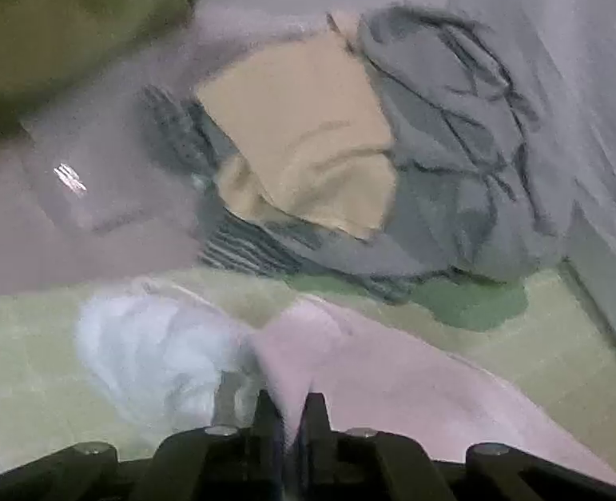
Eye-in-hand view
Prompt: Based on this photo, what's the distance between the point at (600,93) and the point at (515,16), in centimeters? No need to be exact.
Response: 16 cm

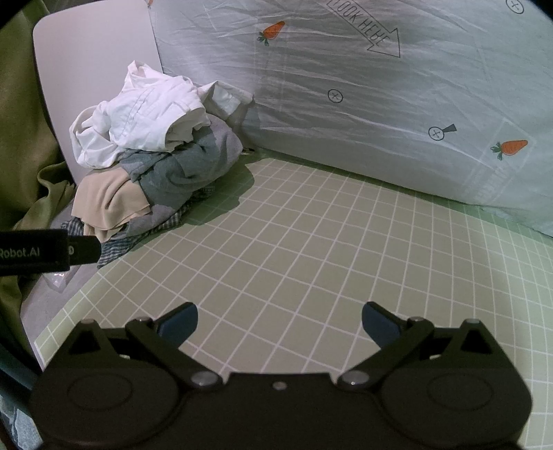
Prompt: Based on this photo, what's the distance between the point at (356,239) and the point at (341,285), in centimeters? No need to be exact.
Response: 9 cm

